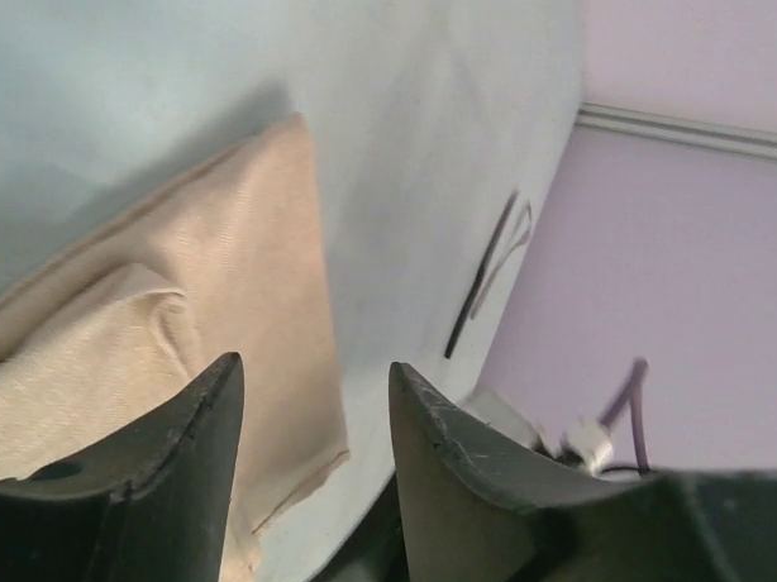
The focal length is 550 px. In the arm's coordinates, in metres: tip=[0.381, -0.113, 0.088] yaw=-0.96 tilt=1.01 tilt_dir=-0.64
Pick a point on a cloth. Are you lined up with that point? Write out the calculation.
Cloth: at (190, 284)
Where the gripper would land if it went straight down: (154, 300)
Gap right in the picture ≈ 0.021 m
Gap up in the picture ≈ -0.006 m (as if seen from straight overhead; perspective puts the point's pixel above the landing spot)
Picture right, in the arm's axes = (cos(yaw), sin(yaw)) = (cos(-0.96), sin(-0.96)) = (0.574, -0.819)
Picture up, in the arm's axes = (-sin(yaw), cos(yaw)) = (0.819, 0.574)
Move = gap right × picture right + gap up × picture up = 0.021 × (0.574, -0.819) + (-0.006) × (0.819, 0.574) = (0.007, -0.021) m
New position = tip + move = (0.381, -0.113) + (0.007, -0.021) = (0.388, -0.134) m
Distance to move = √(0.007² + (-0.021)²) = 0.022 m
Lined up (within 0.02 m)? 0.022 ≥ 0.02, so no
